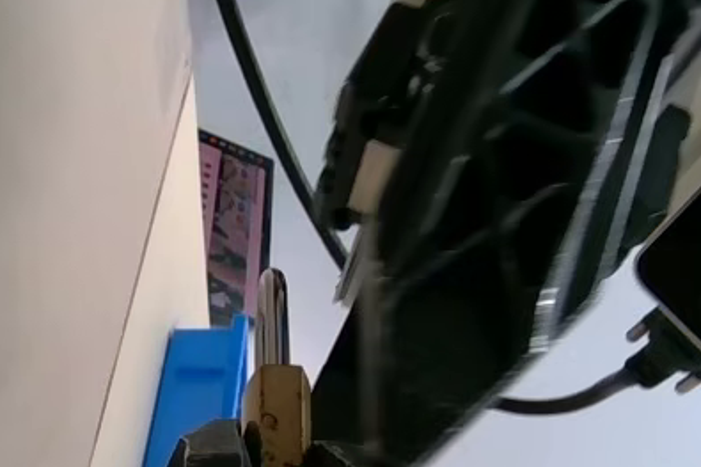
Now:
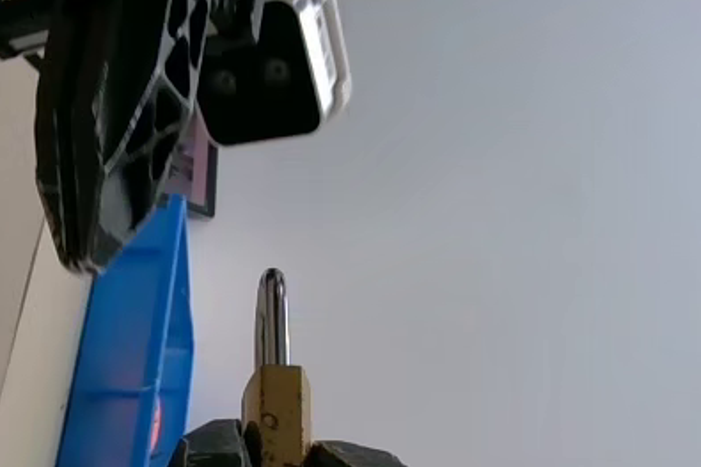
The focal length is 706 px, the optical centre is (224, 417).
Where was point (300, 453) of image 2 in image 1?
on the gripper
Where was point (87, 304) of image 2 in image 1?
[149, 414]
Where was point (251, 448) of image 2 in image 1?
on the gripper
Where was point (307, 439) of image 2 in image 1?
on the gripper
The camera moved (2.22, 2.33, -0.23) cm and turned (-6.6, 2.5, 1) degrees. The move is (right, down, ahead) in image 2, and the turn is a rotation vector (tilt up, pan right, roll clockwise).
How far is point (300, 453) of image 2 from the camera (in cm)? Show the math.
Match in image 1: it moves with the camera, so can't triangulate
Depth by eye ≈ 10.1 cm
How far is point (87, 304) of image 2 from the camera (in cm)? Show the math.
Match in image 1: (149, 414)
Lens distortion: small
With the camera's turn undone = (149, 414) rotated by (6.6, -2.5, -1) degrees = (116, 334)
Disparity in y = 334 - 304 = 30 px
Pixels from centre = 334 - 417 = -83 px
Depth = (focal length * move down - pixels from centre * move ahead) / disparity = (706 * 2.33 - (-83) * (-0.23)) / 30 = (1644.98 - 19.09) / 30 = 1625.89 / 30 = 54.2 cm
